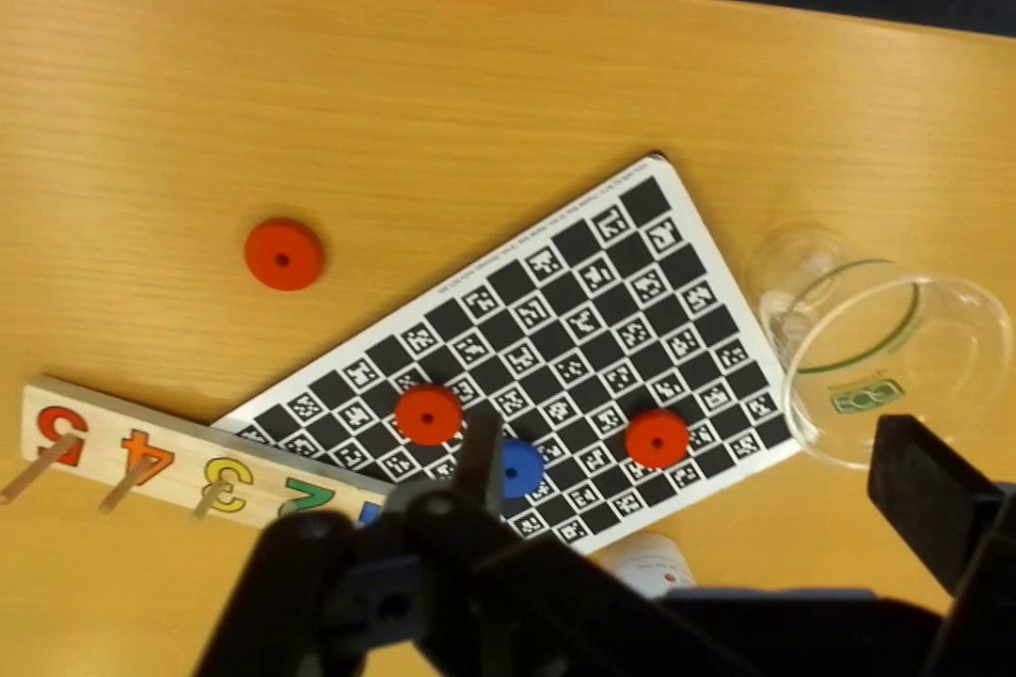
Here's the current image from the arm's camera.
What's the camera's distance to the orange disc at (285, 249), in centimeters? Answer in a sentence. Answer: Looking through the camera, the orange disc at (285, 249) is about 34.1 centimeters away.
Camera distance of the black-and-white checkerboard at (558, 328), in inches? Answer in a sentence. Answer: The black-and-white checkerboard at (558, 328) has a depth from the camera of 14.7 inches.
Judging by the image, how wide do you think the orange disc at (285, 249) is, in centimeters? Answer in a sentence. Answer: In reality, the orange disc at (285, 249) is 3.9 centimeters wide.
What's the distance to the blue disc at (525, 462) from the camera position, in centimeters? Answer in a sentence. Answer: The camera is separated from the blue disc at (525, 462) by 39.9 centimeters.
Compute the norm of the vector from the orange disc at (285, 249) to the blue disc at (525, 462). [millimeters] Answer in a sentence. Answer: A string stretched from the orange disc at (285, 249) to the blue disc at (525, 462) would measure 173 millimeters.
